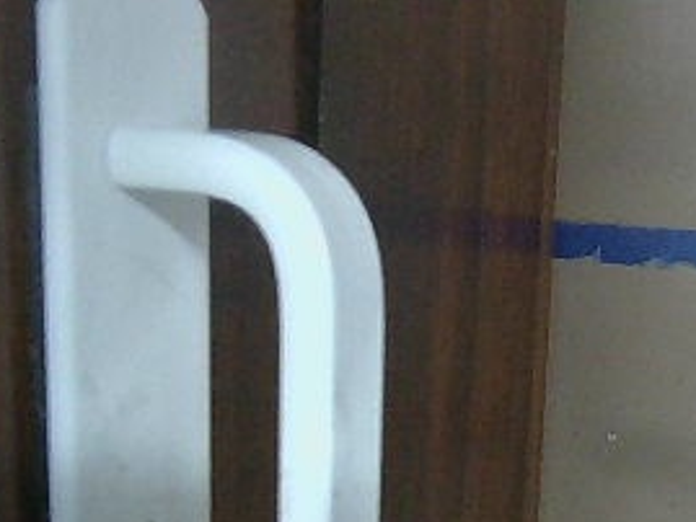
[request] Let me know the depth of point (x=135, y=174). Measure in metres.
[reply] Depth: 0.147 metres.
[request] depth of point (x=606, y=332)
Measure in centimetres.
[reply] It's about 28.8 centimetres away.
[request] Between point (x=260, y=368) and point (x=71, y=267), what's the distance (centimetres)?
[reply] Best guess: 4.1 centimetres.
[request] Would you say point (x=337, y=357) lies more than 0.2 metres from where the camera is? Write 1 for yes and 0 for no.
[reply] 0
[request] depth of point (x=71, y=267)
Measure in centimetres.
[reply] 14.5 centimetres.
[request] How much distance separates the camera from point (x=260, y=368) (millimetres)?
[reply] 179 millimetres or so.
